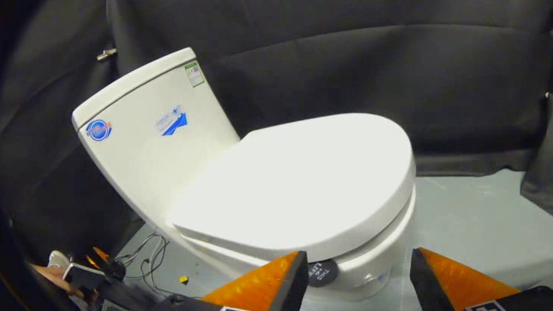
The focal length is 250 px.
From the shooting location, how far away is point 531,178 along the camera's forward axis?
0.39 metres

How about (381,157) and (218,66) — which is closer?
(381,157)

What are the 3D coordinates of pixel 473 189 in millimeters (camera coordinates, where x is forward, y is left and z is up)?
(502, -517, -112)

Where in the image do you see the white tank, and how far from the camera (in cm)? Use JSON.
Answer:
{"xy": [152, 130], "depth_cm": 46.9}

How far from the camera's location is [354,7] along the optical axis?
1.728 ft

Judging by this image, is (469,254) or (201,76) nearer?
(469,254)

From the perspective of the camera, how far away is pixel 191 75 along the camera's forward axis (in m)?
0.55

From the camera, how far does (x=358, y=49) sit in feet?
1.95

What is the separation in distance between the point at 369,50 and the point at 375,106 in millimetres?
200

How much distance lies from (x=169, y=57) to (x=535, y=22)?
94.6 cm

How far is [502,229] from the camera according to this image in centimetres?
37.2

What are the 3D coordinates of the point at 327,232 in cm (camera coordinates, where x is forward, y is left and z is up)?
(22.1, -4.4, -8.4)

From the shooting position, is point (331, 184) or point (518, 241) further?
point (518, 241)

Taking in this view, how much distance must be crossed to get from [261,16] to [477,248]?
36.98 inches

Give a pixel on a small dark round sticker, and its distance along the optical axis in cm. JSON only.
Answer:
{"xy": [322, 272], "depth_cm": 22.7}

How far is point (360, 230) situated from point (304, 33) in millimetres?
642

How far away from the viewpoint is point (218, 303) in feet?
0.30

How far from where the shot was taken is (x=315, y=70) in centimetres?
69.3

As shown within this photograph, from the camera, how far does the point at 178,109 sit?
1.703 ft

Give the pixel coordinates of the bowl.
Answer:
[374, 266]
